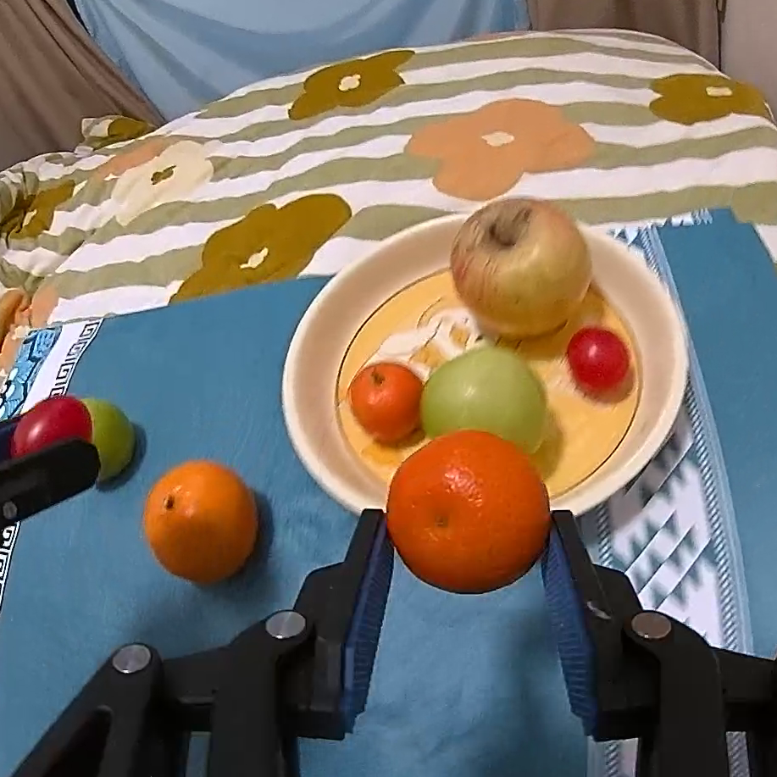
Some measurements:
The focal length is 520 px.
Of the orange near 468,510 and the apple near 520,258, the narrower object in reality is the orange.
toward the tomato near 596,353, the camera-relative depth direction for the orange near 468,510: farther
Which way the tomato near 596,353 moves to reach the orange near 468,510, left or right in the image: left.
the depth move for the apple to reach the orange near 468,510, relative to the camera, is closer
